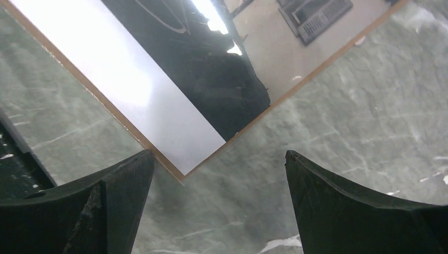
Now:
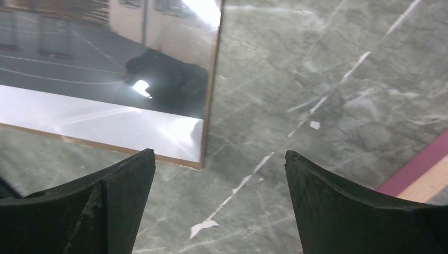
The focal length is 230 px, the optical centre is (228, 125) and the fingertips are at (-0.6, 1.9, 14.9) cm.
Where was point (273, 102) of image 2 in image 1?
[428, 144]
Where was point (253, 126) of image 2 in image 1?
[397, 159]
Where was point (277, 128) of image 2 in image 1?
[415, 170]
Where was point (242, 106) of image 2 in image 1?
[399, 135]
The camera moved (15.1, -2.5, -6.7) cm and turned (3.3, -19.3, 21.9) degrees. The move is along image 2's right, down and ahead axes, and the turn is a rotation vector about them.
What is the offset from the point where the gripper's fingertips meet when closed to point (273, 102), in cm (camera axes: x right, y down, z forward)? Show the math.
Same point in image 1: (428, 144)
Lens distortion: small
With the camera's turn undone = (428, 144) rotated by (-3.3, 19.3, -21.9) degrees = (618, 36)
Parallax in x = 618 - 273 = 345 px
Pixels from centre = 618 - 228 = 390 px
Depth = (focal length · move right - pixels from centre · move ahead) / parallax = (230 · 15.1 - 390 · (-6.7)) / 345 = (3473 - (-2613)) / 345 = 6086 / 345 = 17.6 cm
Right of the camera = (x - centre x) · depth / focal length = (273 - 228) · 17.6 / 230 = 3.4 cm
Down from the camera = (y - centre y) · depth / focal length = (102 - 125) · 17.6 / 230 = -1.8 cm
Offset = (right, down, depth) - fingertips = (3.4, -1.8, 17.6) - (-0.6, 1.9, 14.9) = (4.0, -3.7, 2.7) cm
Would the fingertips close on that exact spot? no
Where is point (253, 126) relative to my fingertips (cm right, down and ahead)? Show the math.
Same point in image 1: (397, 159)
Lens distortion: small
With the camera's turn undone = (397, 159) rotated by (-3.3, 19.3, -21.9) degrees = (567, 77)
Parallax in x = 567 - 253 = 314 px
Pixels from centre = 567 - 228 = 339 px
Depth = (focal length · move right - pixels from centre · move ahead) / parallax = (230 · 15.1 - 339 · (-6.7)) / 314 = (3473 - (-2271.3)) / 314 = 5744.3 / 314 = 18.3 cm
Right of the camera = (x - centre x) · depth / focal length = (253 - 228) · 18.3 / 230 = 2.0 cm
Down from the camera = (y - centre y) · depth / focal length = (126 - 125) · 18.3 / 230 = 0.1 cm
Offset = (right, down, depth) - fingertips = (2.0, 0.1, 18.3) - (-0.6, 1.9, 14.9) = (2.6, -1.8, 3.4) cm
Would the fingertips close on that exact spot? no
